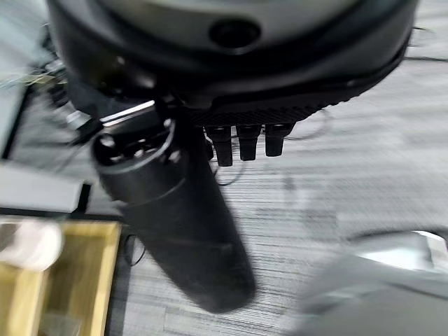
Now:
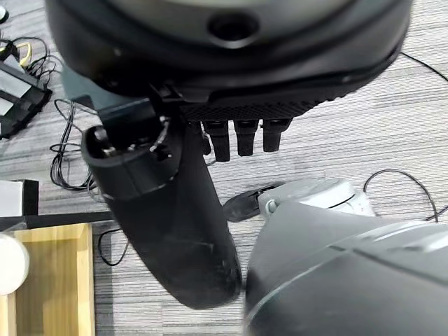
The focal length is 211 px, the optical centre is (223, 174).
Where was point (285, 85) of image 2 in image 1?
on the gripper
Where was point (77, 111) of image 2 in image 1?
hidden
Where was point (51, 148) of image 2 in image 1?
hidden
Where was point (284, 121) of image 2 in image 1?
on the gripper
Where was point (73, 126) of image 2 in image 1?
hidden
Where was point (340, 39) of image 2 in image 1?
on the gripper
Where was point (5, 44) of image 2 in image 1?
hidden
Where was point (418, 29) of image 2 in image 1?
out of view
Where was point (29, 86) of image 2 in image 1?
hidden
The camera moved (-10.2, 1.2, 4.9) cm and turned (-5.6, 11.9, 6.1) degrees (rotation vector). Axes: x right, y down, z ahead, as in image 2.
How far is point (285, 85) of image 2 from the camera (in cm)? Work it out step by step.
Same point in image 1: it moves with the camera, so can't triangulate
Depth by eye ~ 5.5 cm
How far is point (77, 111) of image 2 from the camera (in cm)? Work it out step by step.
Same point in image 1: hidden, so can't triangulate
Depth by eye ~ 70.7 cm
